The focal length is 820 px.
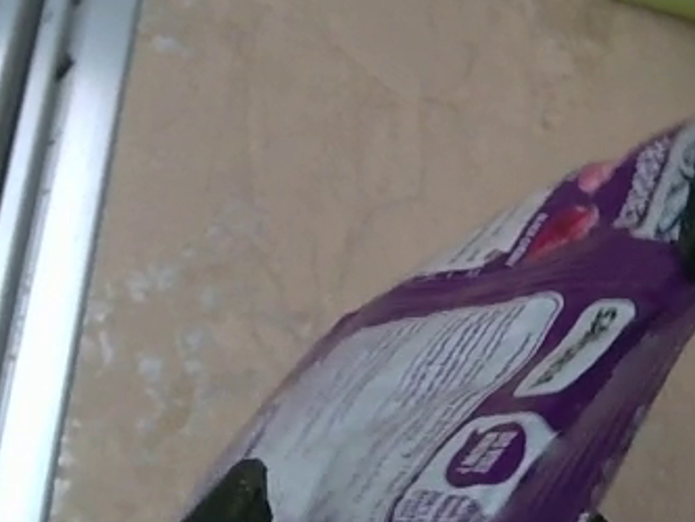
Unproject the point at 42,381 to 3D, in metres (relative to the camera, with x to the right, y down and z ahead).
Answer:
(-0.112, 0.044, 0.311)

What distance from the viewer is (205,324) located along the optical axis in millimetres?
321

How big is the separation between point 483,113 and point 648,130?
0.08 meters

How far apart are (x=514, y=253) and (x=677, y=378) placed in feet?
0.75

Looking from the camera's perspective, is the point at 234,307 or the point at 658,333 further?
the point at 234,307

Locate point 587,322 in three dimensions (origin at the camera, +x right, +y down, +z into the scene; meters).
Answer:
(0.033, 0.008, 0.110)

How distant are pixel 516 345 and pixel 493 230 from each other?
5.5 centimetres

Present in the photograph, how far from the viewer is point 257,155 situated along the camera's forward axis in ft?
1.12

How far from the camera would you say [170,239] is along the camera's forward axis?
32.7 centimetres

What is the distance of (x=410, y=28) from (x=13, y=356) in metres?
0.21

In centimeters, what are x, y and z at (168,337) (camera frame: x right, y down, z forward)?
(-6.8, 2.9, 31.8)

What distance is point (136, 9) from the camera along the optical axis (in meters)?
0.35

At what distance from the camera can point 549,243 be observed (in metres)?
0.14

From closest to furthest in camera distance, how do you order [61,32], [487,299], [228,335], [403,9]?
[487,299]
[228,335]
[61,32]
[403,9]

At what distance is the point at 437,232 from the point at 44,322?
0.517 feet

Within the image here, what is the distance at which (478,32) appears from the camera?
36.9cm

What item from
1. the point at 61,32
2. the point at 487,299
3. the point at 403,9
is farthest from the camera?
the point at 403,9

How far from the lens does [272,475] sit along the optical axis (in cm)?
12.6

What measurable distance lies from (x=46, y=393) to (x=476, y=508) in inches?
10.17

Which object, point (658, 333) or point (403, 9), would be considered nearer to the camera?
point (658, 333)

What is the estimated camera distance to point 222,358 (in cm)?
31.9

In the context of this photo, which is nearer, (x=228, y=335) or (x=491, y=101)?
(x=228, y=335)

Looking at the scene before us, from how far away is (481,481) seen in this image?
0.288 ft
